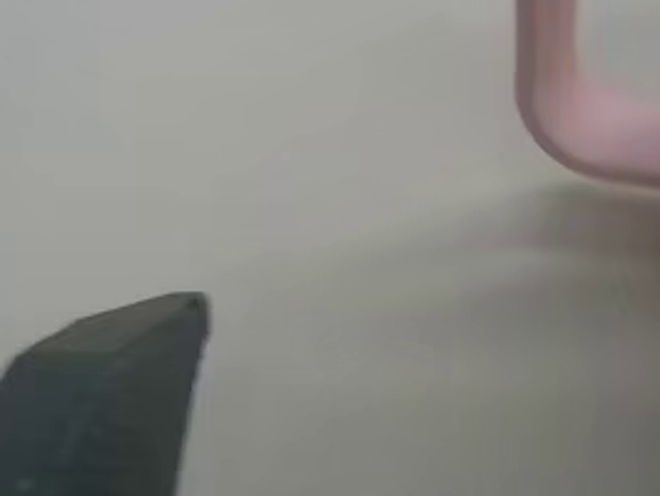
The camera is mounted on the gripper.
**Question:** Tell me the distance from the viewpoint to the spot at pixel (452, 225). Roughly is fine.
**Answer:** Maybe 15 centimetres.

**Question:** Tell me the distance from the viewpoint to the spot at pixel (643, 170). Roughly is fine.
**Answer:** Maybe 13 centimetres.

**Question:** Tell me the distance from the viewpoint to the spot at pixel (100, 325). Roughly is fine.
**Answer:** Maybe 9 centimetres.

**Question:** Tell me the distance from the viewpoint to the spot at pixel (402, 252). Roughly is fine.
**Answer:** Maybe 15 centimetres.

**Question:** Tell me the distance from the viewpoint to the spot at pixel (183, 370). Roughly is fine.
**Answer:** Maybe 9 centimetres.

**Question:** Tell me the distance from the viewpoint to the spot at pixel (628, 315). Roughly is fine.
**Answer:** Maybe 13 centimetres.

